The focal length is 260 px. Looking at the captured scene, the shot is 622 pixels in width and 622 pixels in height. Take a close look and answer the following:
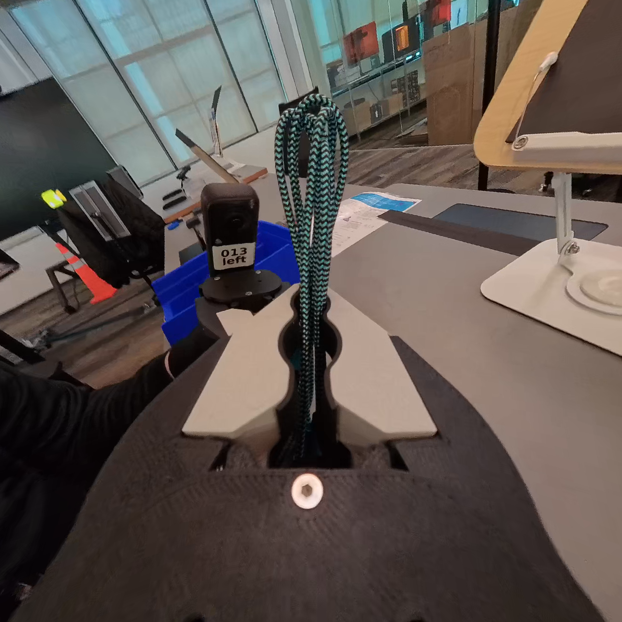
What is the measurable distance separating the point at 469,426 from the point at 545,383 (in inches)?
10.66

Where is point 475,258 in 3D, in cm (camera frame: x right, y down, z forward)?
(26.6, -8.5, 42.2)

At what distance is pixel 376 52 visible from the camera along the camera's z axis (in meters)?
4.32

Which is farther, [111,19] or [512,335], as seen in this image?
[111,19]

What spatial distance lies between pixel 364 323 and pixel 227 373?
0.175 ft

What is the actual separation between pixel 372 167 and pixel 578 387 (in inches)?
148.32

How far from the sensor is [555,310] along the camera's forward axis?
0.30 metres

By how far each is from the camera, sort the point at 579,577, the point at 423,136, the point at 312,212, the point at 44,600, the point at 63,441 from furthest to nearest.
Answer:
the point at 423,136
the point at 63,441
the point at 579,577
the point at 312,212
the point at 44,600

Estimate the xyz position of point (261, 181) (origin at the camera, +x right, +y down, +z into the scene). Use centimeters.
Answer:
(-30.4, -79.3, 160.4)

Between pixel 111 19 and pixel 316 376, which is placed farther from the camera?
pixel 111 19

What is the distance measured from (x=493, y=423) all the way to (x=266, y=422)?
265 mm

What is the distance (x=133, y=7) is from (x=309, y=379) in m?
5.60

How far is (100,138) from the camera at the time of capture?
3747 mm

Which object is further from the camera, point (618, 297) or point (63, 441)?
point (63, 441)

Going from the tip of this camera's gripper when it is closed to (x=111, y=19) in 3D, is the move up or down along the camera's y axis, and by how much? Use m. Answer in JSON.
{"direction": "up", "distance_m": 3.698}

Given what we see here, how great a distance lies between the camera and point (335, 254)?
587 mm

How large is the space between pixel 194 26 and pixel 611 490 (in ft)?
18.87

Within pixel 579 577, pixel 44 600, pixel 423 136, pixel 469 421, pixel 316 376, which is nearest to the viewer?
pixel 44 600

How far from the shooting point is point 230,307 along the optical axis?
226mm

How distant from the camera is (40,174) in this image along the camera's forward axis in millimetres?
2662

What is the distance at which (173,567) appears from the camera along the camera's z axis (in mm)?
41

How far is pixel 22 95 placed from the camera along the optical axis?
7.850 ft

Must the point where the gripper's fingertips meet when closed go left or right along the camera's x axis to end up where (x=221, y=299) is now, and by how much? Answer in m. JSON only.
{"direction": "left", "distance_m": 0.077}

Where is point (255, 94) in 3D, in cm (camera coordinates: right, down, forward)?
(-92.5, -363.0, 436.8)

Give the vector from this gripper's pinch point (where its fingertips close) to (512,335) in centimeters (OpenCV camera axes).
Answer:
(23.3, 4.4, 14.9)

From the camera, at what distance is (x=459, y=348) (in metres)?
0.31

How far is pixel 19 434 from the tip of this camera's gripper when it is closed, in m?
0.40
